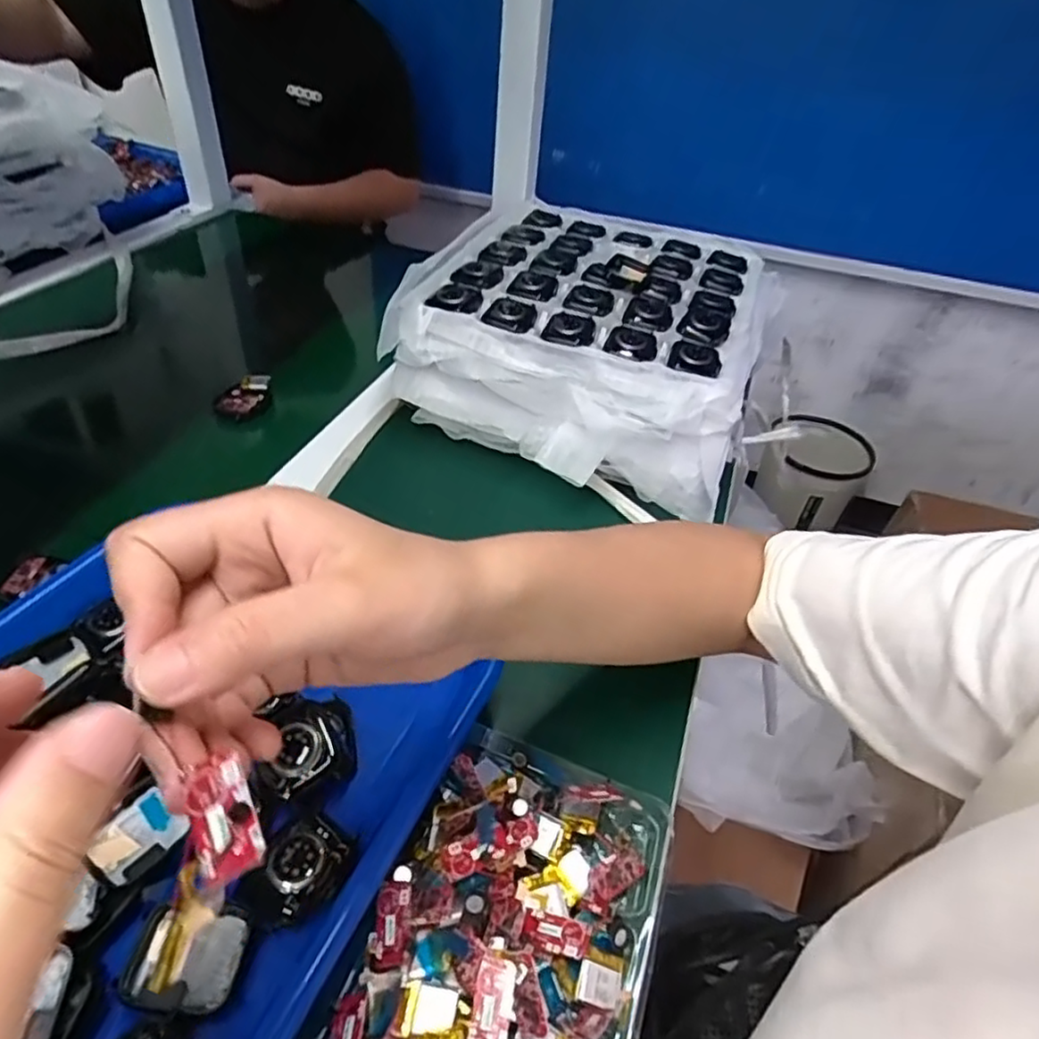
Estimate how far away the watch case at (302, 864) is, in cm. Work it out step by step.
Edges: (338, 827), (256, 923)
Physical span ~ 5.4 cm
Span in the image = sqrt((338 - 256)**2 + (923 - 827)**2) = 126 px
Focal length ~ 660 px
Depth = focal length * physical span / span in the image = 660 * 5.4 / 126 = 28.3 cm
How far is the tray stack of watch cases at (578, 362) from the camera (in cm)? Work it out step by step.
Edges: (390, 299), (746, 406)
Physical span ~ 32.4 cm
Span in the image = sqrt((746 - 390)**2 + (406 - 299)**2) = 372 px
Depth = focal length * physical span / span in the image = 660 * 32.4 / 372 = 57.5 cm
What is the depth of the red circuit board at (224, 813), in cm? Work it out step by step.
Edges: (205, 762), (236, 880)
Physical span ~ 2.8 cm
Span in the image = sqrt((236 - 205)**2 + (880 - 762)**2) = 122 px
Depth = focal length * physical span / span in the image = 660 * 2.8 / 122 = 15.1 cm
